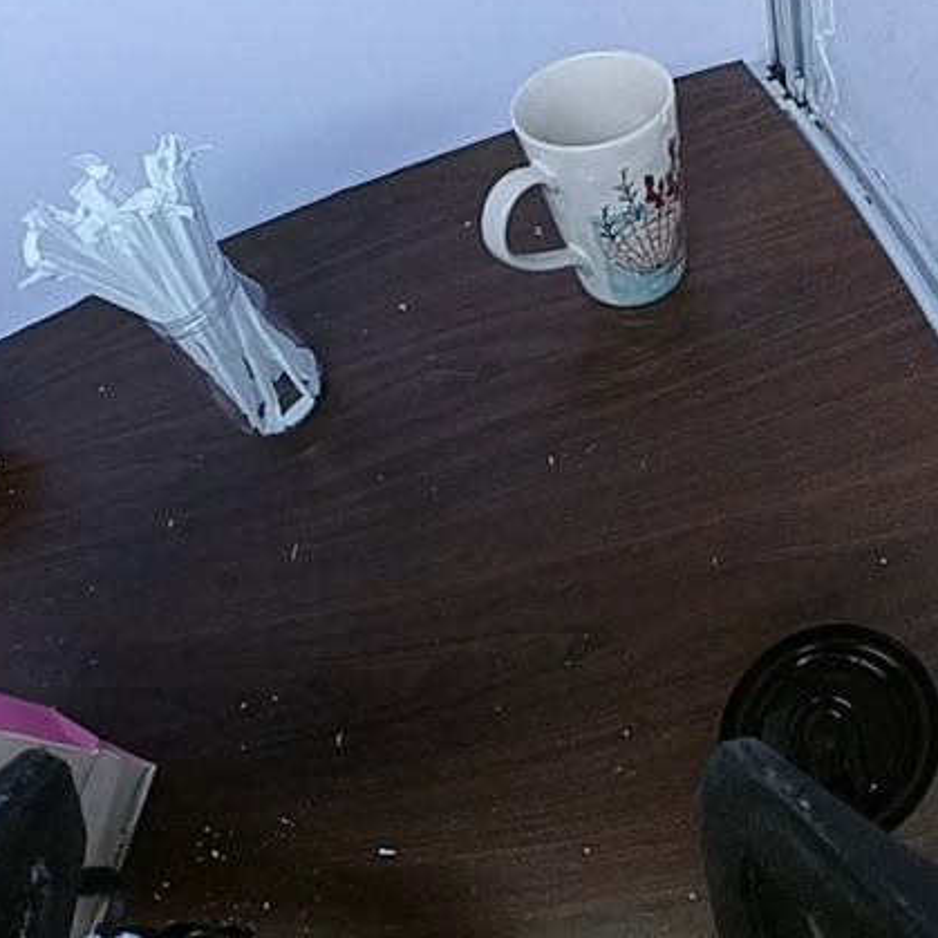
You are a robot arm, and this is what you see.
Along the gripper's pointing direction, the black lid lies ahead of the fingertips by 11.3 cm.
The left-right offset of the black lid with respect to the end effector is 17.8 cm right.
